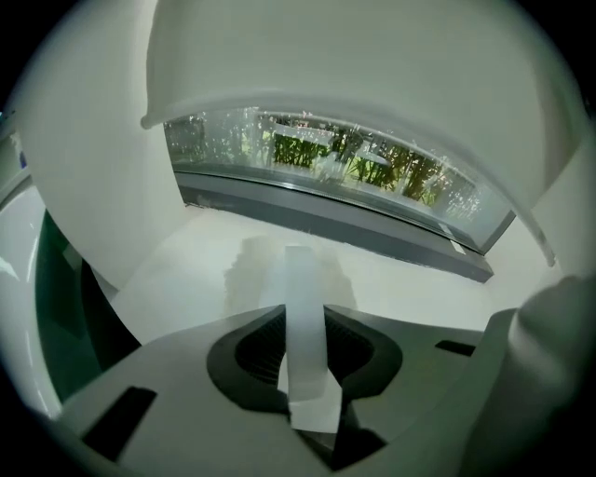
Question: The flat white handle @ (304, 345) is how far from the camera (centimetres)? Leave out the unit.
Answer: 8.0

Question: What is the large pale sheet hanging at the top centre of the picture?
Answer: It is a window blind that has been partly lowered.

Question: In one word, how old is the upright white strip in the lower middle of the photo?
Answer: Unknown

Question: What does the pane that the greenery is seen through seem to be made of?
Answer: It seems to be made of clear glass.

Question: Range to the point at (210, 331) (centimetres)? Leave out the unit.
Answer: 6.0

Question: Which of the point at (170, 224) and the point at (266, 313) is the camera farther from?
Answer: point at (170, 224)

Question: quick check: the point at (185, 344) or the point at (291, 349) closer to cam?
Answer: point at (185, 344)

